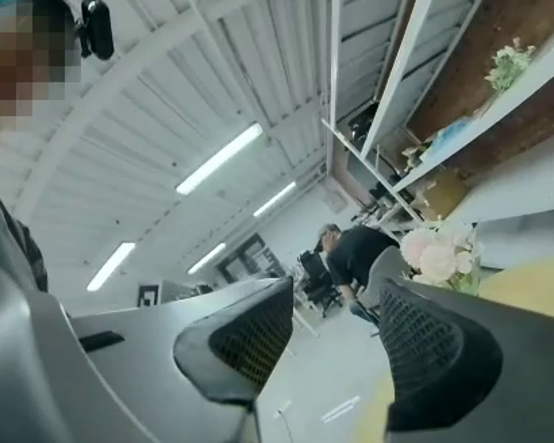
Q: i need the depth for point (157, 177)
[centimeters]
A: About 255.0 centimeters from the camera.
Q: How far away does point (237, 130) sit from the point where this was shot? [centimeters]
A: 263.4 centimeters or so.
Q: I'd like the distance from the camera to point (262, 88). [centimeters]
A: Close to 221.0 centimeters.
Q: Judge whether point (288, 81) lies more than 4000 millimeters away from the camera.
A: no
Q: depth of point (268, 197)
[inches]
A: 201.6 inches.
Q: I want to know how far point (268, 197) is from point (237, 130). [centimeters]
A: Estimated: 258.7 centimeters.
